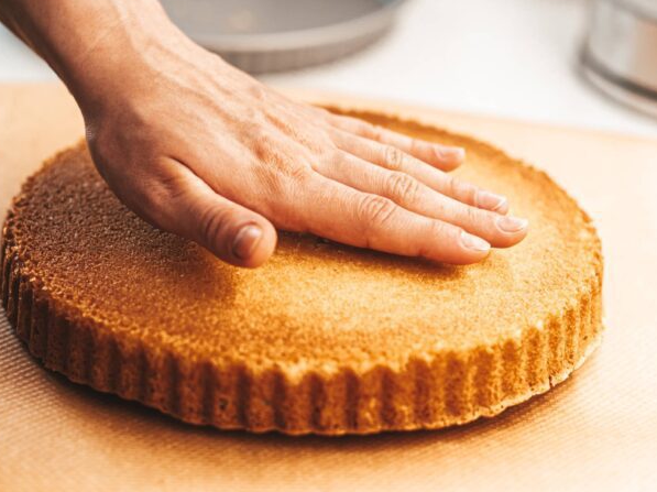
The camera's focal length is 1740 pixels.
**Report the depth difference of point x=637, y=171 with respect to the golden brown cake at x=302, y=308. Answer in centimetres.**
17.8

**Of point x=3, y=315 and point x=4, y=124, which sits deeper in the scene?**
point x=4, y=124

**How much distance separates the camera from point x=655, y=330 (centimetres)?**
81.6

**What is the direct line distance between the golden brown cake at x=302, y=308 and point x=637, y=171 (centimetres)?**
26.1

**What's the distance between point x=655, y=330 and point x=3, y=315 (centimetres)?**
30.3

